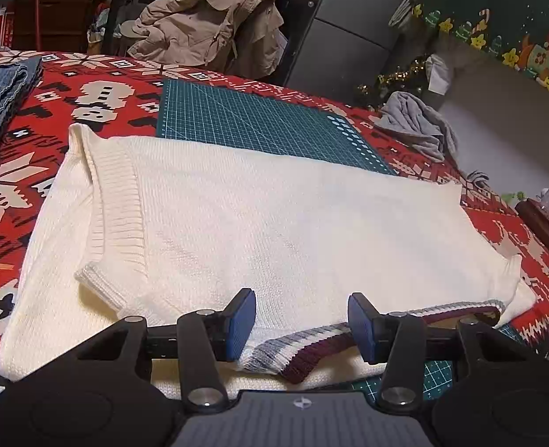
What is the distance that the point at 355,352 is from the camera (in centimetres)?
16.1

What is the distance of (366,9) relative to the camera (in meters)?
1.37

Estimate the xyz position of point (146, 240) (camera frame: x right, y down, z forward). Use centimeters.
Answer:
(-7.3, 1.0, 17.6)

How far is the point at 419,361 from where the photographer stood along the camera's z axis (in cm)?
7.1

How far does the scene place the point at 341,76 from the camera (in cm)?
162.8

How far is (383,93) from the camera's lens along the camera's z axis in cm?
149.1

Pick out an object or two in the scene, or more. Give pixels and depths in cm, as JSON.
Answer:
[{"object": "white sweater", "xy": [268, 225], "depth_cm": 22.4}, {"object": "striped neckband", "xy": [304, 351], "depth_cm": 13.5}, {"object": "green cutting mat", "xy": [260, 123], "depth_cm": 39.3}]

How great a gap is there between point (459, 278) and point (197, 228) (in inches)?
8.70

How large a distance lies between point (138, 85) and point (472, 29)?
1.28 metres

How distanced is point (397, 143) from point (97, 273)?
1.726 ft

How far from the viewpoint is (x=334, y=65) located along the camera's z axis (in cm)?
157.4

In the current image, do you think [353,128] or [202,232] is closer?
[202,232]

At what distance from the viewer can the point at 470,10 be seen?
3.148 ft

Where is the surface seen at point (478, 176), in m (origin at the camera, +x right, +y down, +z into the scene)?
(0.377, -0.089, 0.523)

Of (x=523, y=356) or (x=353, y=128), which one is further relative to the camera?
(x=353, y=128)

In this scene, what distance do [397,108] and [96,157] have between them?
57.0 centimetres

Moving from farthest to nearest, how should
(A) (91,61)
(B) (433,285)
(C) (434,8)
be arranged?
1. (C) (434,8)
2. (A) (91,61)
3. (B) (433,285)

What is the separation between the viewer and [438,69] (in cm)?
124.9
